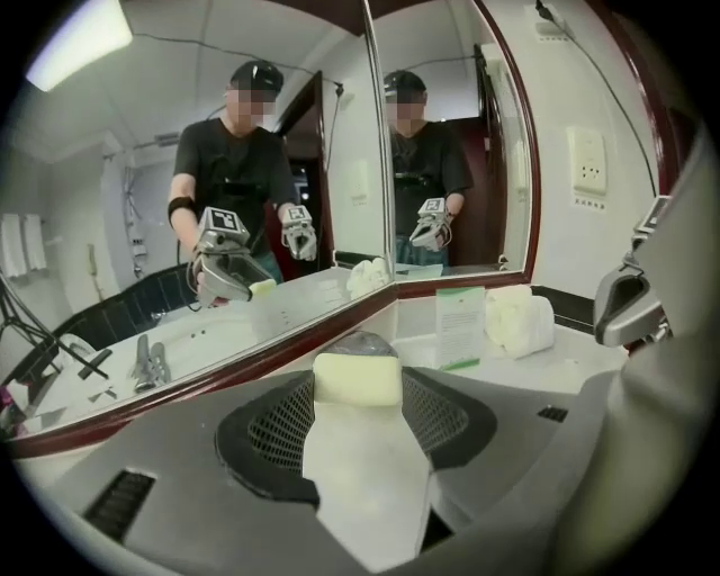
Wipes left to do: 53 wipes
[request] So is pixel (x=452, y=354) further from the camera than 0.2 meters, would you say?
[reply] Yes
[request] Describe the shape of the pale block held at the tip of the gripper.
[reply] It is a rectangular block with rounded corners.
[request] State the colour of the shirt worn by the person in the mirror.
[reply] The shirt is black.
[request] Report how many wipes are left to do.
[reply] 53 wipes
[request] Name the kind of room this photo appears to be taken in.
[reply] It appears to be a bathroom.
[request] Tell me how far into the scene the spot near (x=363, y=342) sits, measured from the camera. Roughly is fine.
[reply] Around 0.24 meters.
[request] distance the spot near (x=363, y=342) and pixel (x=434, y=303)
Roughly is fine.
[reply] It's about 0.17 meters.
